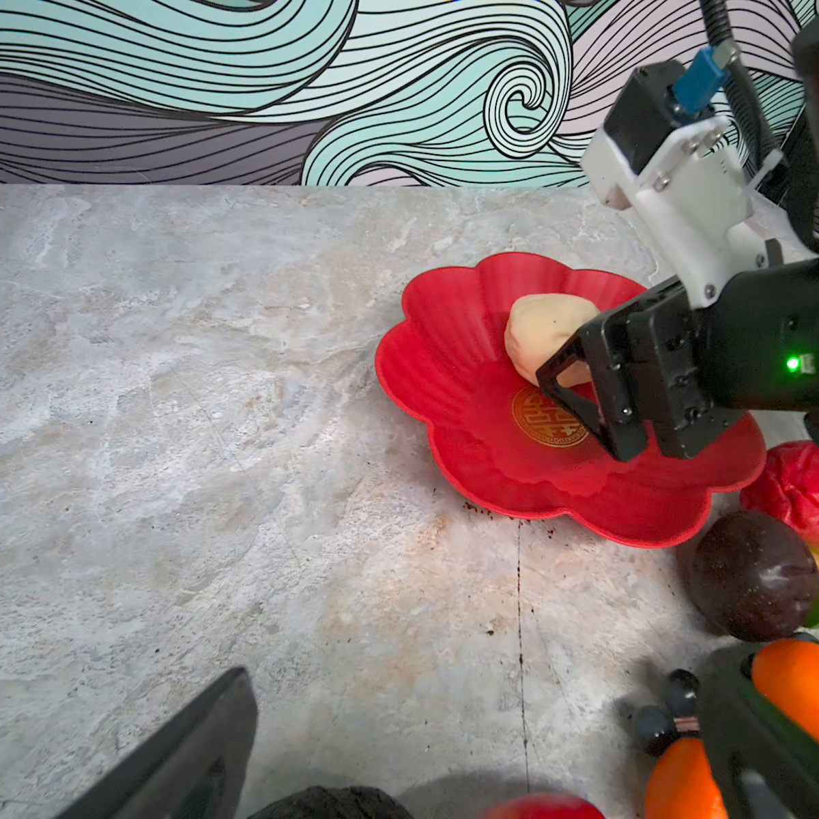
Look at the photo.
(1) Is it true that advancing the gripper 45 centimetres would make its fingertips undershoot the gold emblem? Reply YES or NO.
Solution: NO
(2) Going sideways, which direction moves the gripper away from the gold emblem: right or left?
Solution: Left
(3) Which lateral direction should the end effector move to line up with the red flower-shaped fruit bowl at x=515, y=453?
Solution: Right
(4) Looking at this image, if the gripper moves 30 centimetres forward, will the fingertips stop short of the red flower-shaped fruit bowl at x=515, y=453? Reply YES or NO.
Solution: NO
